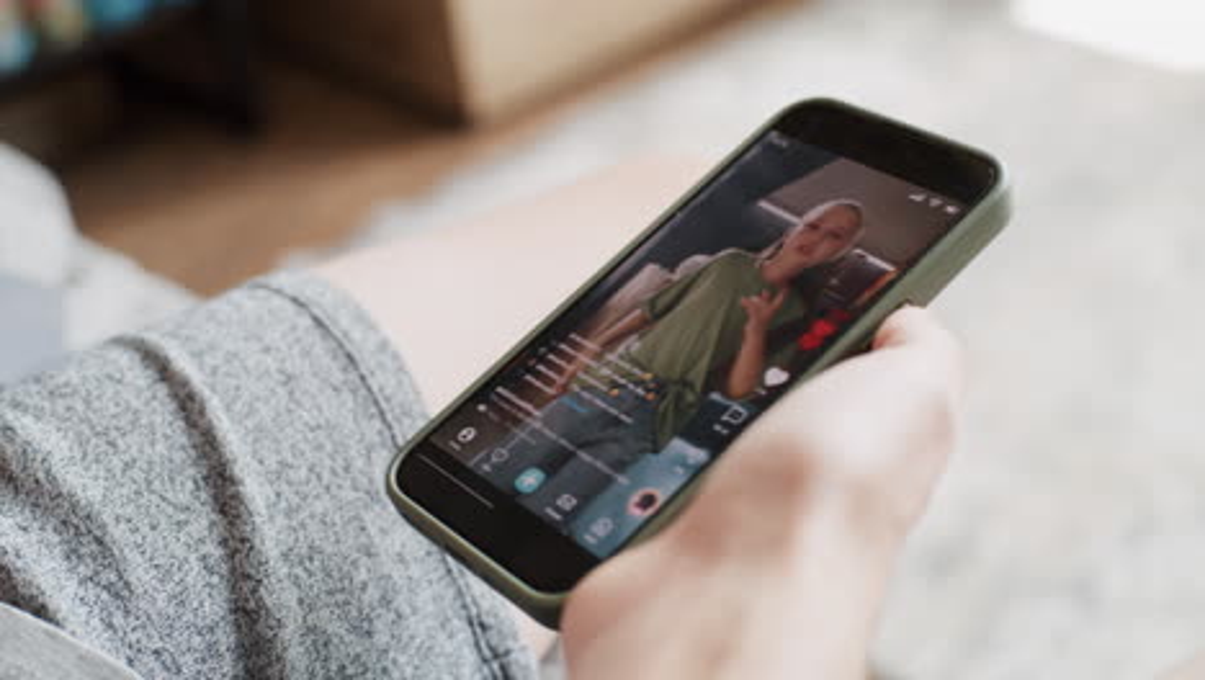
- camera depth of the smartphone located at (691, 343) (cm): 47.8
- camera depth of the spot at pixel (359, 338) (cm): 52.6
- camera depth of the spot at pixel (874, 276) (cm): 47.2
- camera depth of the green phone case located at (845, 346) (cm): 45.4
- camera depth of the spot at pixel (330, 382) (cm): 51.5
